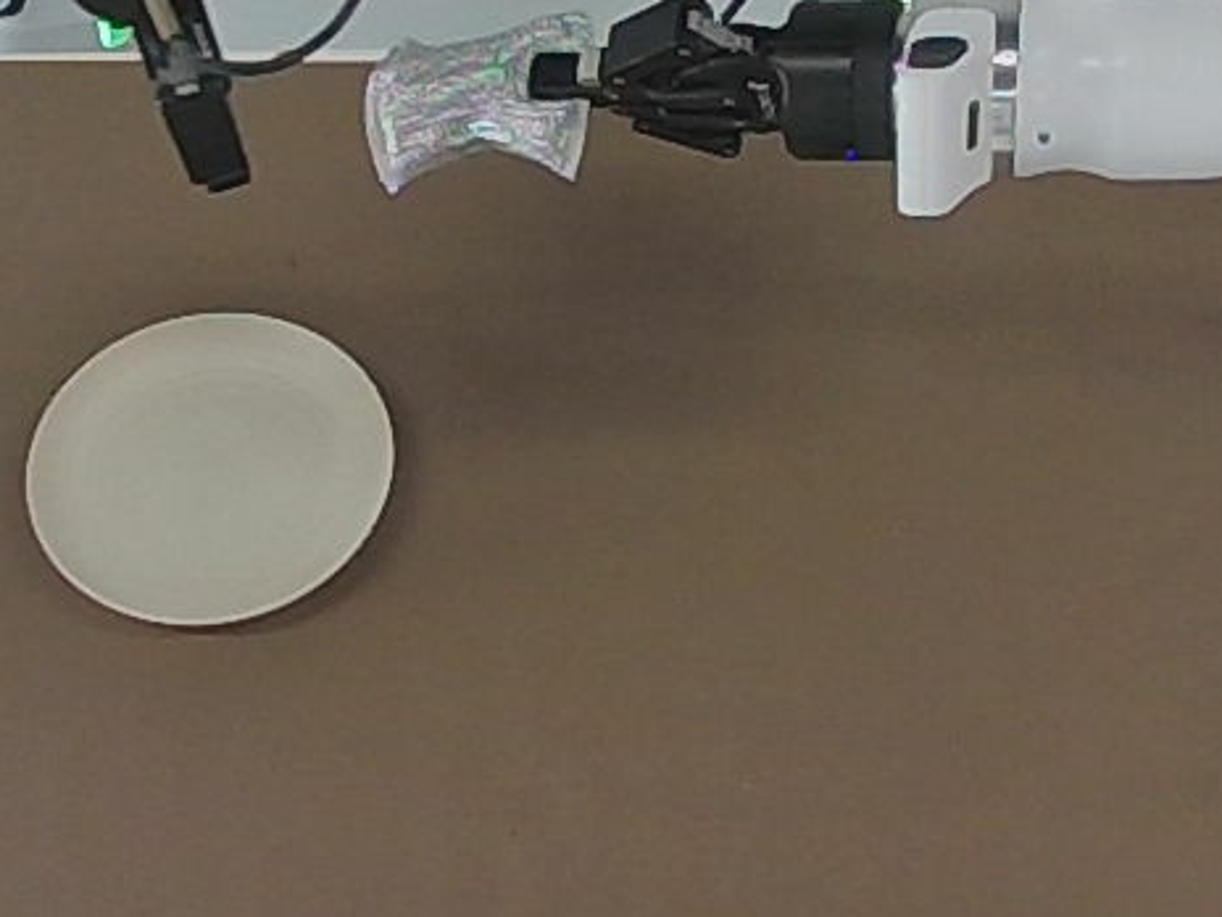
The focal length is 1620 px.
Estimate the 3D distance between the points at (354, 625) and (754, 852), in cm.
26.5
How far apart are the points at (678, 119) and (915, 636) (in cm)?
37.5
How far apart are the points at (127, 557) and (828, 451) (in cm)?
44.8
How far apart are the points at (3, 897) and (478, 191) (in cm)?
57.0
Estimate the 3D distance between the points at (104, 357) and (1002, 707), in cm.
59.9
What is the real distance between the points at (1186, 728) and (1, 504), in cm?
72.4
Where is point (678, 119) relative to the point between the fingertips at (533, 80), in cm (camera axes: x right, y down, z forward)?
7.0, 2.3, -2.2
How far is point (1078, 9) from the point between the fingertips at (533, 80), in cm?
25.7
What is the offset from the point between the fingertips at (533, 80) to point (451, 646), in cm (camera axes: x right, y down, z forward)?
-4.6, 30.8, 15.9
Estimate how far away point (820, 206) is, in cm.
117.3
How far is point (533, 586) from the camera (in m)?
0.989
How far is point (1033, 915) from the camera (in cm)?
87.6
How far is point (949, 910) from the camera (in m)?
0.877
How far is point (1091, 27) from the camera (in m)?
0.682
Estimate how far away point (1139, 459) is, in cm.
104.4
